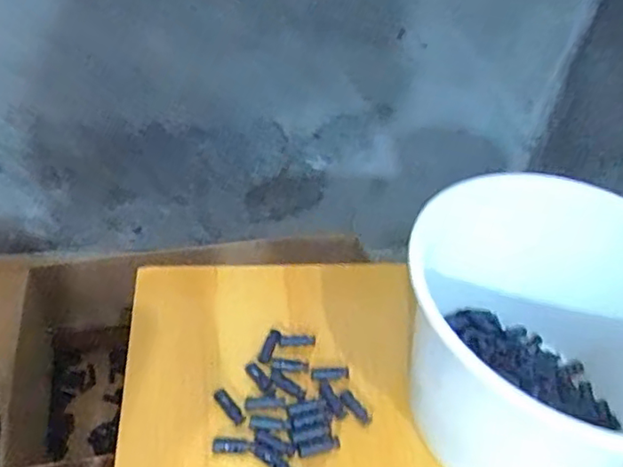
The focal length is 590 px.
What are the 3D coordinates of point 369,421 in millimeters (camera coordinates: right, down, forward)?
(33, 108, 345)

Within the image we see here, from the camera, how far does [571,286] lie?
0.37 m

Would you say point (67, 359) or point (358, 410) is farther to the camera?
point (67, 359)

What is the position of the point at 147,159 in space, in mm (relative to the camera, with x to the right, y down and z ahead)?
(-268, -121, 952)

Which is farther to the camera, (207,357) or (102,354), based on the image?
(102,354)

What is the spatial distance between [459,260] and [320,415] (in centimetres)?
13.5

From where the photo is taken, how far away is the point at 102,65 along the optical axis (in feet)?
2.69

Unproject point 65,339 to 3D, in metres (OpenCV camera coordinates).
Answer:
(-0.359, 0.154, 0.857)

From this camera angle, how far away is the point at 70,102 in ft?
2.83

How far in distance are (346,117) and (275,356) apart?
2.051ft

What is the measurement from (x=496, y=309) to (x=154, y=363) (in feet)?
0.74

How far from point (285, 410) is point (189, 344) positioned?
75mm

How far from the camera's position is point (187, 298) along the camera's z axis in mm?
395

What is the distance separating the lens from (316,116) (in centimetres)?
91.5

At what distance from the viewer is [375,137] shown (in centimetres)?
99.0

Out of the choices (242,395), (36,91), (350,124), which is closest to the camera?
(242,395)

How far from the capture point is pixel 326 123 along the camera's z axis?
92.9 centimetres

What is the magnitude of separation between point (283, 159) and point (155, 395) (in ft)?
2.20

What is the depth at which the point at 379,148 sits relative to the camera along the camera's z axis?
101.0cm

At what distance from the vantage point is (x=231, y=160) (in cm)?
96.7

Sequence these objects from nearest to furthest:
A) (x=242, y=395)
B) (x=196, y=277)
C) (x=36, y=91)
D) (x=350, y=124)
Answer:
(x=242, y=395)
(x=196, y=277)
(x=36, y=91)
(x=350, y=124)

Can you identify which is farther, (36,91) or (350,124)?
(350,124)

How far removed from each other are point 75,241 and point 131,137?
24.5cm
